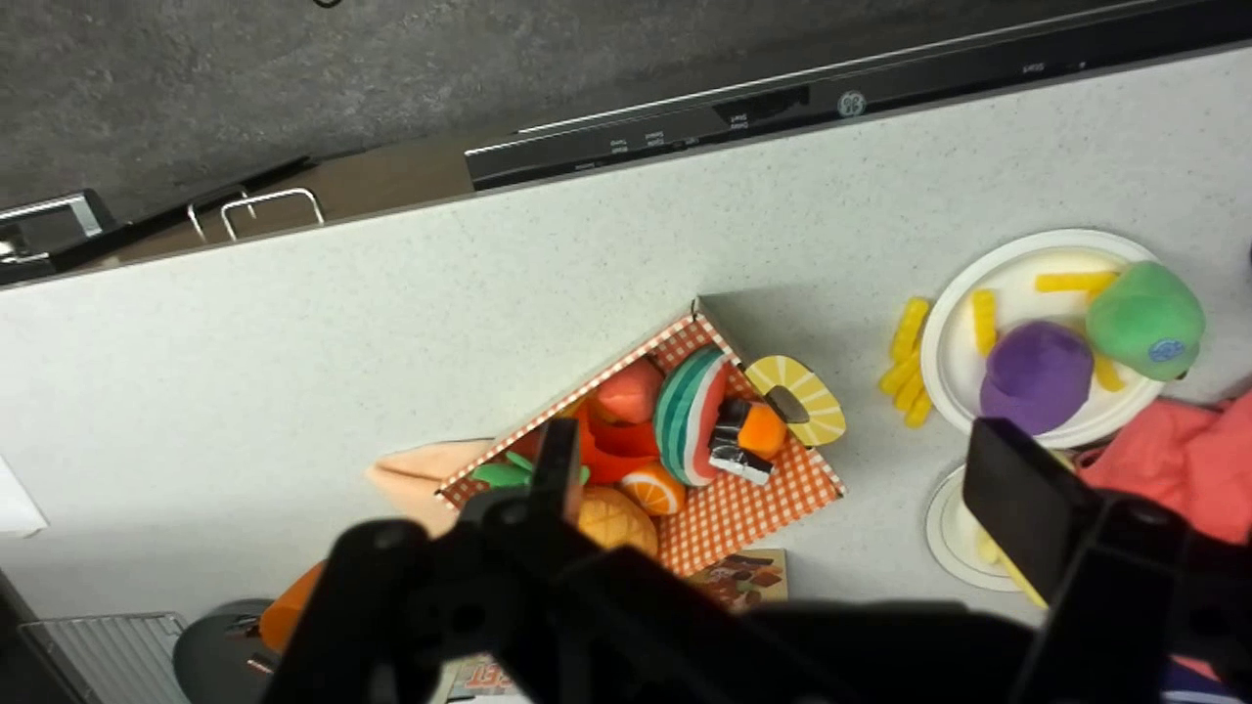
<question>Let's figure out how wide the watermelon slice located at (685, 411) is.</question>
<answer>Side to side, the width of the watermelon slice located at (685, 411) is about 4.9 cm.</answer>
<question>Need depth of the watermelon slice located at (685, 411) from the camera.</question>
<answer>The depth at the watermelon slice located at (685, 411) is 55.3 cm.</answer>
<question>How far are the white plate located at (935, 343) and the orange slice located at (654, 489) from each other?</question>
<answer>The direct distance between the white plate and the orange slice located at (654, 489) works out to 25.1 cm.</answer>
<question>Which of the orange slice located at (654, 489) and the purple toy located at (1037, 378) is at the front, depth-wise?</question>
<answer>Of the orange slice located at (654, 489) and the purple toy located at (1037, 378), the lower depth value goes to the purple toy.</answer>
